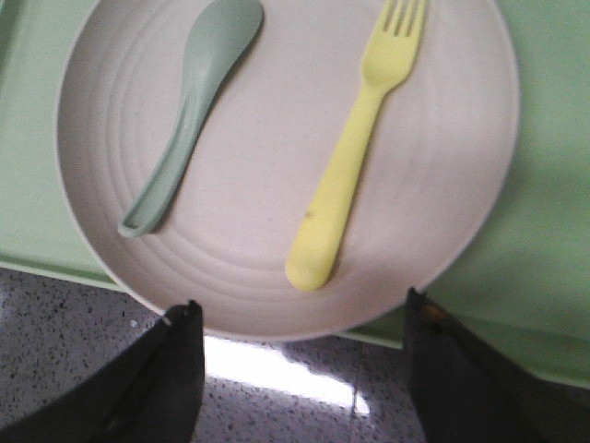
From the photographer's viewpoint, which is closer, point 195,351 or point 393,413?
point 195,351

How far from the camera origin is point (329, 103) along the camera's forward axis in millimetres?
239

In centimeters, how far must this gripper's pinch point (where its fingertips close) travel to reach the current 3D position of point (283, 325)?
8.6

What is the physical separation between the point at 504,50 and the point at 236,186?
0.462 ft

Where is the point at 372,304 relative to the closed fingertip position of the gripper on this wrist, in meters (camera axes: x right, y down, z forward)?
(0.031, 0.008, 0.076)

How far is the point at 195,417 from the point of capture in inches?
4.31

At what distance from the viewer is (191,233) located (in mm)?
238

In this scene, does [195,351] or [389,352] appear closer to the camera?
[195,351]

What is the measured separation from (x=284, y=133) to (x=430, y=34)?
0.290 ft

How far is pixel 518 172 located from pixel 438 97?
52mm

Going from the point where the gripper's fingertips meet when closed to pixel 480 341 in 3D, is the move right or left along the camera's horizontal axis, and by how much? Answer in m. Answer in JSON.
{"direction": "right", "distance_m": 0.034}

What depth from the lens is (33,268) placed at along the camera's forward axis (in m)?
0.252

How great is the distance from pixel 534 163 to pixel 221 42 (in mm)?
167

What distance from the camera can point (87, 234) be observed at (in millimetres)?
221

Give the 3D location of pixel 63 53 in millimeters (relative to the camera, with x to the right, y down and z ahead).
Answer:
(-141, -97, 283)

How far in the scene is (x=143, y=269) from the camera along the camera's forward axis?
223 mm

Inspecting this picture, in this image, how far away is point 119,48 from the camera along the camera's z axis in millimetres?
254

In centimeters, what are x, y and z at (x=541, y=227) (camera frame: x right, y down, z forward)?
(11.5, 0.8, 21.0)

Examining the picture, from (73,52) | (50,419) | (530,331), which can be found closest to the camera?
(50,419)

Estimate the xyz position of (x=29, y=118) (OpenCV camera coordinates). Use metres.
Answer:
(-0.160, -0.056, 0.278)

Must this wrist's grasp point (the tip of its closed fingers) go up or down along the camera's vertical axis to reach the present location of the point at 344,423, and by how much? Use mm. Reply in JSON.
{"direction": "down", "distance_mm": 67}

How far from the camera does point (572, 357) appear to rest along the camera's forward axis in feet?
0.647

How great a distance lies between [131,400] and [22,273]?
0.746 ft

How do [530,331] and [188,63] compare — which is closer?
[530,331]

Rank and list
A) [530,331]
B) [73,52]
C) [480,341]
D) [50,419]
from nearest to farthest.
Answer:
[50,419] < [480,341] < [530,331] < [73,52]

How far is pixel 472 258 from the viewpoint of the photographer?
21.3cm

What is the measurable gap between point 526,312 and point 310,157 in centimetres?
12.4
